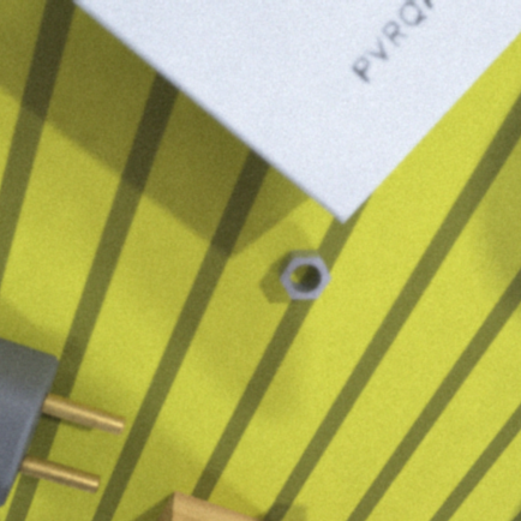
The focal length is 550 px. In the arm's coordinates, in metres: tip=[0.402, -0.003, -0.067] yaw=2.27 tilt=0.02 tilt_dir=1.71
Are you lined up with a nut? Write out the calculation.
Nut: pixel (306, 287)
Spot straight below the gripper: (220, 482)
Gap right in the picture ≈ 0.018 m
Gap up in the picture ≈ 0.059 m
Picture right, in the arm's axes = (cos(yaw), sin(yaw)) = (cos(2.27), sin(2.27)) = (-0.644, 0.765)
Picture up, in the arm's axes = (-sin(yaw), cos(yaw)) = (-0.765, -0.644)
Move = gap right * picture right + gap up * picture up = 0.018 * (-0.644, 0.765) + 0.059 * (-0.765, -0.644) = (-0.057, -0.024) m
New position = tip + move = (0.402, -0.003) + (-0.057, -0.024) = (0.345, -0.027) m
Distance to move = sqrt((-0.057)^2 + (-0.024)^2) = 0.062 m
Lined up (within 0.02 m)? 0.062 >= 0.02, so no
